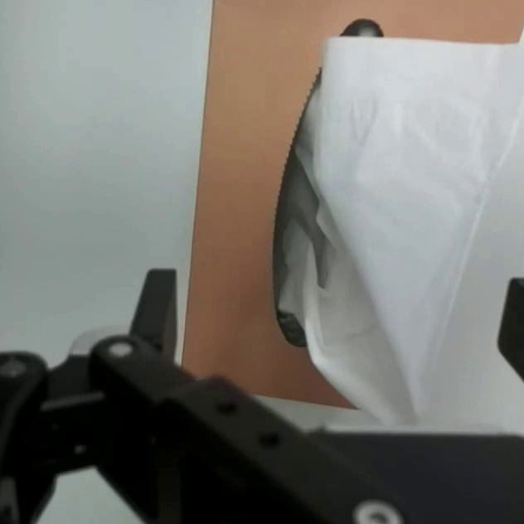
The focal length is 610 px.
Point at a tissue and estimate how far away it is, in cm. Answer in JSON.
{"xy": [413, 183], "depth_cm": 16.6}
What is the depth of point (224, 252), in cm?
28.3
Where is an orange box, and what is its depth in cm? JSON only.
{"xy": [254, 117], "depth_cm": 25.0}
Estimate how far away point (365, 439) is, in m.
0.10
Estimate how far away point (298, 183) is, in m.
0.27
